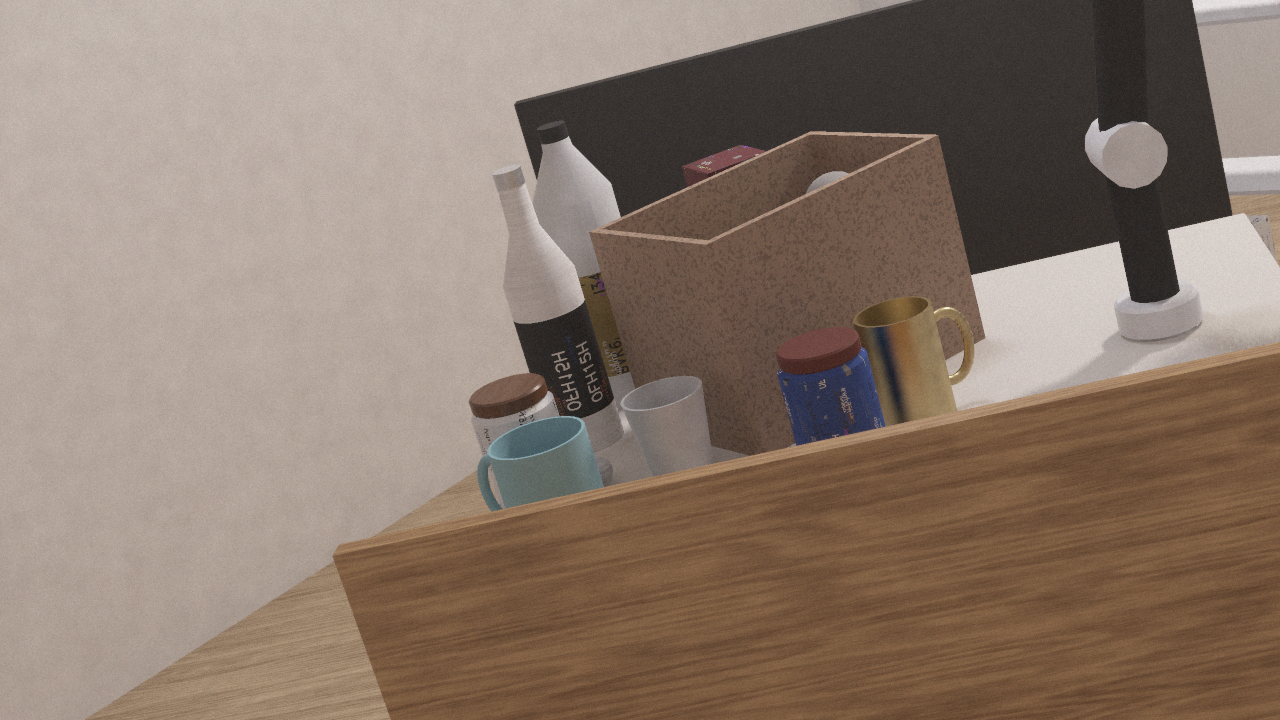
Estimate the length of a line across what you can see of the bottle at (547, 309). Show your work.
Physical span: about 7.5 cm
Endpoints: (513, 320), (584, 299)
Span in pixels = sqrt((584 - 513)^2 + (320 - 299)^2) = 74 px
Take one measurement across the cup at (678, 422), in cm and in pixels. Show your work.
Physical span: about 6.9 cm
Endpoints: (633, 432), (706, 417)
Span in pixels = sqrt((706 - 633)^2 + (432 - 417)^2) = 75 px
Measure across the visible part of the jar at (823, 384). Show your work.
Physical span: about 8.0 cm
Endpoints: (783, 395), (871, 372)
Span in pixels = sqrt((871 - 783)^2 + (395 - 372)^2) = 91 px
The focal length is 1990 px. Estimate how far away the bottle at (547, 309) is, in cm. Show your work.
Distance from the camera = focal length * physical span / span in pixels = 1990 * 7.5 / 74 = 201.7 cm
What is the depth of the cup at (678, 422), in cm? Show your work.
Distance from the camera = focal length * physical span / span in pixels = 1990 * 6.9 / 75 = 183.1 cm
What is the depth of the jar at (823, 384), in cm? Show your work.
Distance from the camera = focal length * physical span / span in pixels = 1990 * 8.0 / 91 = 174.9 cm
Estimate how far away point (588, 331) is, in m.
2.024
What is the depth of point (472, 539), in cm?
149.0
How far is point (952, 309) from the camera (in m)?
1.867
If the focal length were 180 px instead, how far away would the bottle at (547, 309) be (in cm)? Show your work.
Distance from the camera = focal length * physical span / span in pixels = 180 * 7.5 / 74 = 18.2 cm
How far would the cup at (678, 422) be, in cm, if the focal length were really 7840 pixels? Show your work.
Distance from the camera = focal length * physical span / span in pixels = 7840 * 6.9 / 75 = 721.3 cm
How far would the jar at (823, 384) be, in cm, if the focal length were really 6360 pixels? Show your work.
Distance from the camera = focal length * physical span / span in pixels = 6360 * 8.0 / 91 = 559.1 cm
